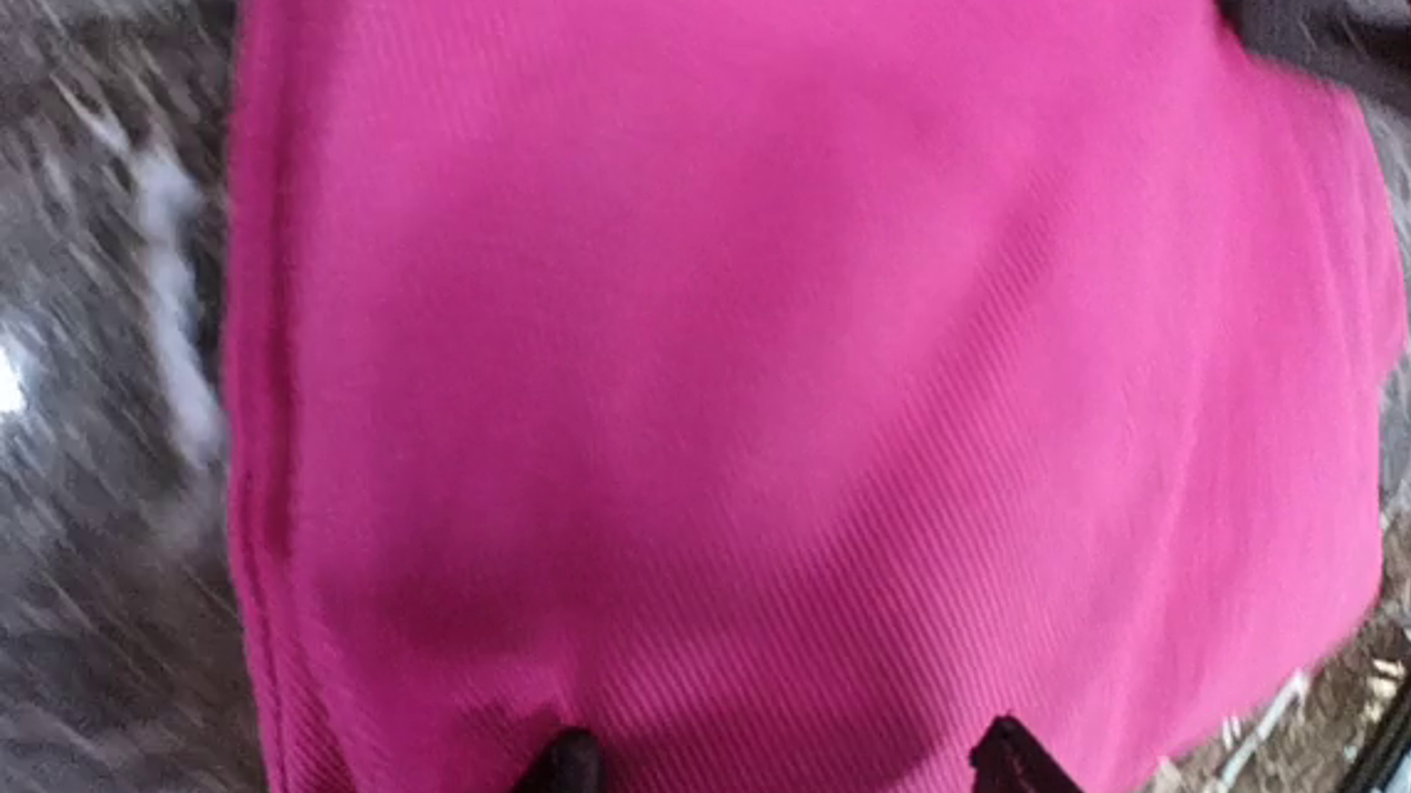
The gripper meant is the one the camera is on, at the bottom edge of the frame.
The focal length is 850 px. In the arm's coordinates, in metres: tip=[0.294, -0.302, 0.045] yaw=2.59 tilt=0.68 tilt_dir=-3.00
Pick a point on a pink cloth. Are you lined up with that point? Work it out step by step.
Pink cloth: at (816, 329)
Spot straight below the gripper: (735, 721)
Offset right in the image: about 0.015 m
Offset up in the image: about 0.052 m
Image right, in the arm's axes = (cos(yaw), sin(yaw)) = (cos(2.59), sin(2.59)) = (-0.852, 0.524)
Image up, in the arm's axes = (-sin(yaw), cos(yaw)) = (-0.524, -0.852)
Move = offset right * image right + offset up * image up = 0.015 * (-0.852, 0.524) + 0.052 * (-0.524, -0.852) = (-0.040, -0.036) m
Goal = tip + move = (0.294, -0.302) + (-0.040, -0.036) = (0.254, -0.338) m
Length of the move = sqrt((-0.040)^2 + (-0.036)^2) = 0.054 m
Lined up (within 0.02 m)? 0.054 >= 0.02, so no
